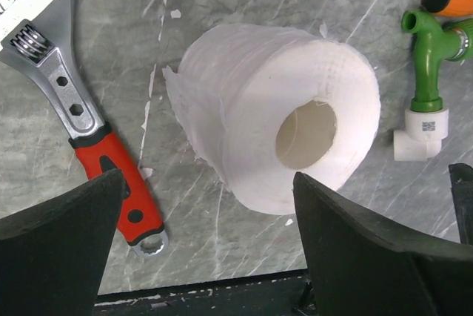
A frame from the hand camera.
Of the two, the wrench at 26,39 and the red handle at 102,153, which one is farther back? the red handle
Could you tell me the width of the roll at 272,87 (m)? approximately 0.094 metres
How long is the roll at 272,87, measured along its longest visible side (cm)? approximately 13.6 centimetres
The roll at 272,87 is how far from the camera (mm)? approximately 154 millimetres
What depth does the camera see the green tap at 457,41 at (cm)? approximately 29.4 centimetres
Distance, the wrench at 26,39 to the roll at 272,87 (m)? approximately 0.146 metres
